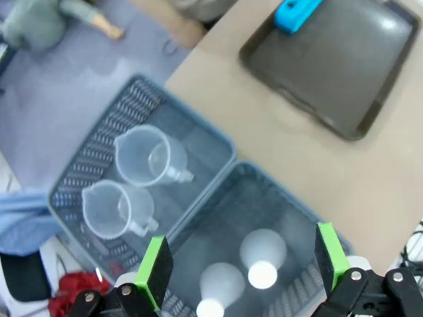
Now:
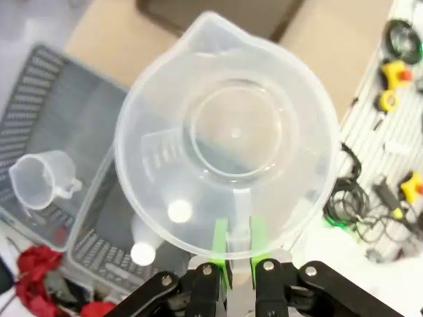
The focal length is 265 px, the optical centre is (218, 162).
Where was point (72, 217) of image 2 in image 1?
[138, 256]
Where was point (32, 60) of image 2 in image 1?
[128, 88]
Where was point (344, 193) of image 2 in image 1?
[420, 279]
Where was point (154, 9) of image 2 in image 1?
[257, 64]
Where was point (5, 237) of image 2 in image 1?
[55, 254]
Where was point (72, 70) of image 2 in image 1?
[169, 108]
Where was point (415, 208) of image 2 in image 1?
out of view
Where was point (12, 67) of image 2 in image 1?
[101, 98]
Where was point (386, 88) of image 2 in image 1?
out of view
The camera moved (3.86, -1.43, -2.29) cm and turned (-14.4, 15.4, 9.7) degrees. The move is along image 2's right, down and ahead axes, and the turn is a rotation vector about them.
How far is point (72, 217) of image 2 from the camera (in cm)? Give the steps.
Same point in image 1: (138, 256)
Lens distortion: too large to triangulate
Depth ≈ 50.3 cm
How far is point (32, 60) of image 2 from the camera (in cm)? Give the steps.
Same point in image 1: (128, 88)
Lens distortion: too large to triangulate
Depth ≈ 35.0 cm
